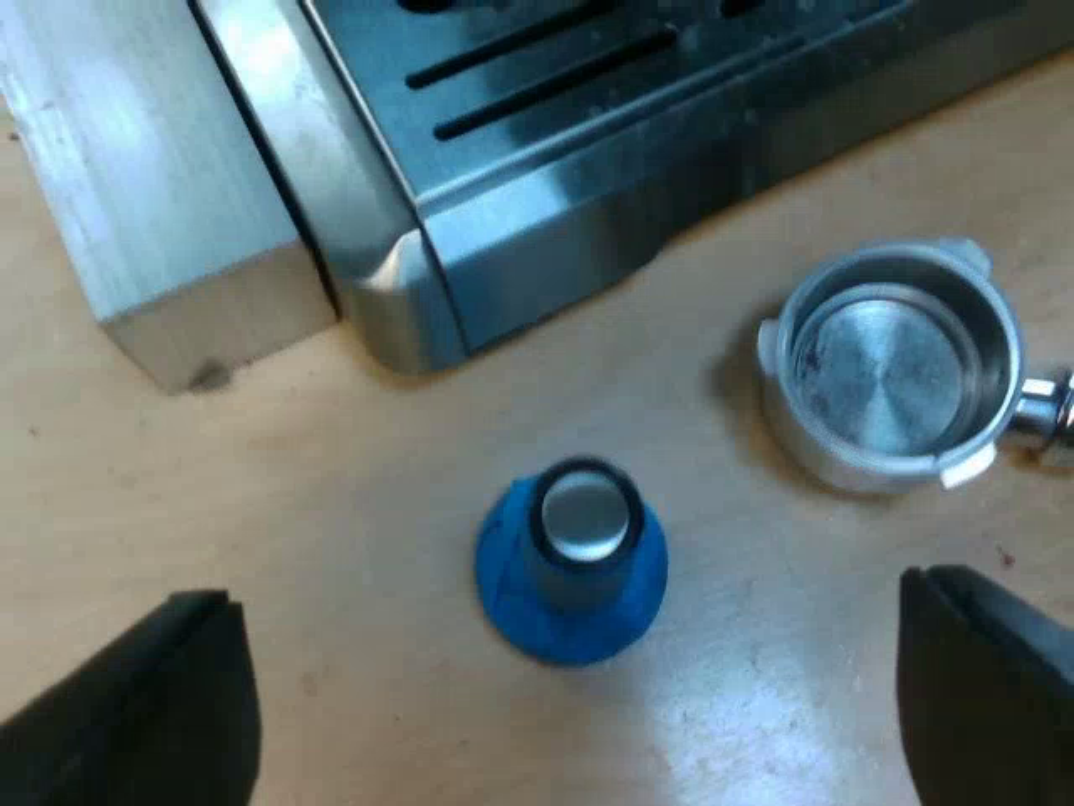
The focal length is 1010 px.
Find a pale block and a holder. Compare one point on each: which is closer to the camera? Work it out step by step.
Pale block: at (151, 202), depth ≈ 24.4 cm
Holder: at (890, 361), depth ≈ 27.1 cm
Depths: 24.4 < 27.1
Closer to the camera: pale block
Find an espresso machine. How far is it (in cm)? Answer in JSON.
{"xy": [554, 151], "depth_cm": 24.5}
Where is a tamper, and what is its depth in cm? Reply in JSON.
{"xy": [571, 563], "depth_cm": 20.6}
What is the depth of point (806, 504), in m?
0.28
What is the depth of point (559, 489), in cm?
20.9
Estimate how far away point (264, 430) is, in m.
0.28
